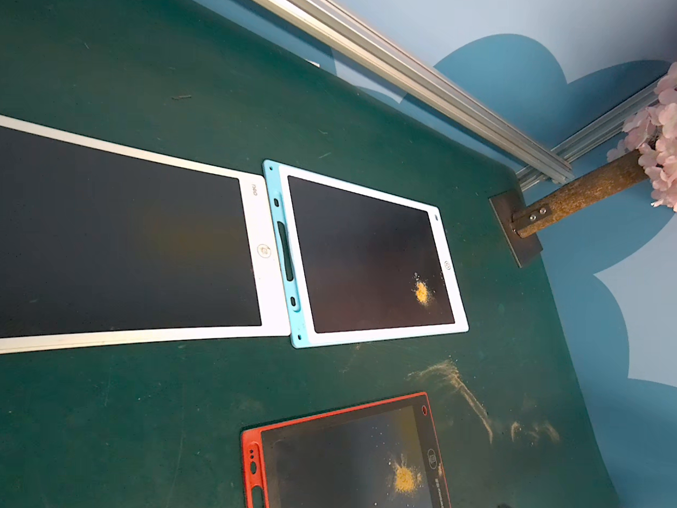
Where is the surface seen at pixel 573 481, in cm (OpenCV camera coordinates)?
(38.7, 35.0, 50.4)

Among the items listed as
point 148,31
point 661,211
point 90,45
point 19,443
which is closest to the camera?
point 19,443

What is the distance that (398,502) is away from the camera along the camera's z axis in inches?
13.00

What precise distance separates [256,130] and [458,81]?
0.358 metres

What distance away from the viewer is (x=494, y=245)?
1.994 feet

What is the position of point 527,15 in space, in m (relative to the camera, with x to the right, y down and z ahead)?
(0.262, -0.303, 0.500)

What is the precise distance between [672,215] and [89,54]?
81.8 cm

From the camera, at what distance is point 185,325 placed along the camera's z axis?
29.6 centimetres

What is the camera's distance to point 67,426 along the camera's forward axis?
240mm

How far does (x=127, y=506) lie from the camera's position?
237 millimetres

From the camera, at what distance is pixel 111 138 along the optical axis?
12.78 inches

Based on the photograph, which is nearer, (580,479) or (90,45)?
(90,45)

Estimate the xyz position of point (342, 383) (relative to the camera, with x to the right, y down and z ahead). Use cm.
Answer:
(0.6, 12.1, 34.9)

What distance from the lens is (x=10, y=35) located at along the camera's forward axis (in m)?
0.318

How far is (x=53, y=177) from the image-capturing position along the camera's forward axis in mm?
292

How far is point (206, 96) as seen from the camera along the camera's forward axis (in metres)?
0.390

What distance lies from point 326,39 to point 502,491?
54.8 centimetres

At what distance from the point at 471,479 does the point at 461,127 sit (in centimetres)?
51.7

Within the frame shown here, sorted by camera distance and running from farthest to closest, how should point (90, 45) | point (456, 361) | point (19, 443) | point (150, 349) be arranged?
point (456, 361)
point (90, 45)
point (150, 349)
point (19, 443)

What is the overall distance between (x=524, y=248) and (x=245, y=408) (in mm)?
590

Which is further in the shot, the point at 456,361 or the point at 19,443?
the point at 456,361

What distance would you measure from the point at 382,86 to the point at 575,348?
595 mm

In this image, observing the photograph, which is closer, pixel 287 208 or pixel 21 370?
pixel 21 370
